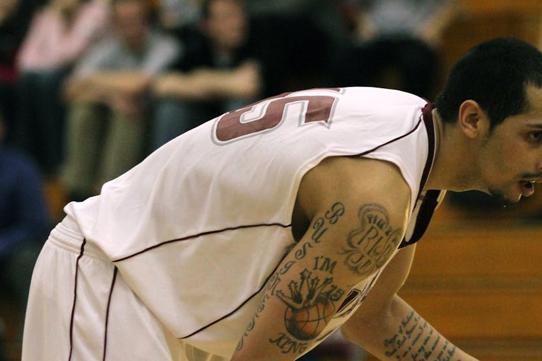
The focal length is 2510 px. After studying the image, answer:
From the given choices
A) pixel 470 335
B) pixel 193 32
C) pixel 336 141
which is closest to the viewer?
pixel 336 141

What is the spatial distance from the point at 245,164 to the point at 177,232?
1.03 ft

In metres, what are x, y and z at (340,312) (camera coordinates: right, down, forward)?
(0.17, 0.33, 6.28)

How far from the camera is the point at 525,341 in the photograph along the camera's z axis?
15483mm

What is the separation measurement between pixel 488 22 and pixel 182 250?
1385cm

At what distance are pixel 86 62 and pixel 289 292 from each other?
45.7 feet

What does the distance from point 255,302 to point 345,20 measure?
13.7m

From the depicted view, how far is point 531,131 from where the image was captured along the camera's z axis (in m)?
6.10

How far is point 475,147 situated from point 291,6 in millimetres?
12412

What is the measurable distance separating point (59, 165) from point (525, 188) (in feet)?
44.3

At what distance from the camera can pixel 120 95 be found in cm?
1851

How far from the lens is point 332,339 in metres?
15.8

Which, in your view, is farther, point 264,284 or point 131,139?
point 131,139

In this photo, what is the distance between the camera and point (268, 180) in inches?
240

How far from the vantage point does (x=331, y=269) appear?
18.8ft

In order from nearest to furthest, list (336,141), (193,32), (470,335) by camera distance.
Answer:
(336,141), (470,335), (193,32)

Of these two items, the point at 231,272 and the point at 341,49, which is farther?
the point at 341,49

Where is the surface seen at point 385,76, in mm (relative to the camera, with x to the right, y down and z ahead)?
(840, -761, 18336)

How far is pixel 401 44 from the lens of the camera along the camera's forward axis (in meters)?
18.0

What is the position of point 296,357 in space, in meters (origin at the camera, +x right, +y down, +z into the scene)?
(0.06, 0.42, 5.88)

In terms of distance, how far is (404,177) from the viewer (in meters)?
5.97

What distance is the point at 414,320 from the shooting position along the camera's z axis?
7.29 meters

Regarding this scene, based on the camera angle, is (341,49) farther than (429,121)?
Yes
